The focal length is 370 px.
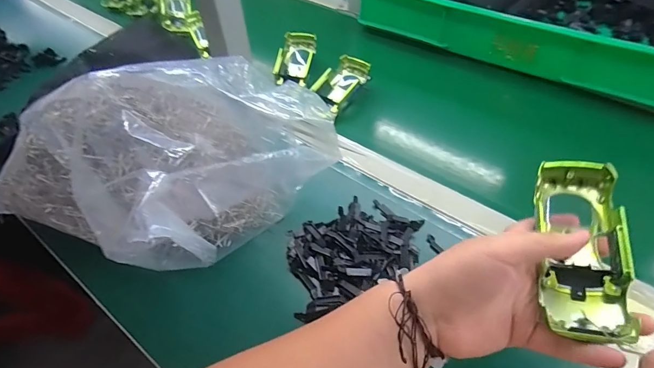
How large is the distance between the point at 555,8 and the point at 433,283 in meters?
0.712

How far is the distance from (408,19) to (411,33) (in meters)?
0.024

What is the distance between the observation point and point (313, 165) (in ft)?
1.291

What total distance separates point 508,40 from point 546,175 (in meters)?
0.367

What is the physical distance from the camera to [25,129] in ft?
1.256

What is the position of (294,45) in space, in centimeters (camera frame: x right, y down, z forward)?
(-5.5, -23.1, 63.3)

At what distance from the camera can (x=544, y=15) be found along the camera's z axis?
685 millimetres

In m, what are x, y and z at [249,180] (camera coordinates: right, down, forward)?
(-0.073, -0.002, 0.353)

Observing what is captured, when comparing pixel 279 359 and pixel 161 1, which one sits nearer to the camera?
pixel 279 359

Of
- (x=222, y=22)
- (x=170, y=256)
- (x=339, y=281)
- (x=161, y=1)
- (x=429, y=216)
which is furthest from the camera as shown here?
(x=161, y=1)

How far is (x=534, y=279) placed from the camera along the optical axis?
0.860 feet

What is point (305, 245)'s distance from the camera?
1.289ft

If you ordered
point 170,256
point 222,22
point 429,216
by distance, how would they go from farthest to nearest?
point 222,22, point 429,216, point 170,256

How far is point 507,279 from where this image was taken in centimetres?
23.0

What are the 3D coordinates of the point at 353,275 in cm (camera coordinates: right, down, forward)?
(2.6, 9.0, 36.3)

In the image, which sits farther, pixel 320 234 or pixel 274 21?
pixel 274 21

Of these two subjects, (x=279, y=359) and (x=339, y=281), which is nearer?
(x=279, y=359)

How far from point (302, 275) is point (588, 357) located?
0.243 m

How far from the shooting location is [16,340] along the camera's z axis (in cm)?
113.1

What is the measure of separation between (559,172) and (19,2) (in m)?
1.275

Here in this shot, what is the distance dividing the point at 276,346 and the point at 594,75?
0.568m

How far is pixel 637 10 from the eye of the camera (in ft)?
2.238

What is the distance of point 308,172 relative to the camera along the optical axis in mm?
398
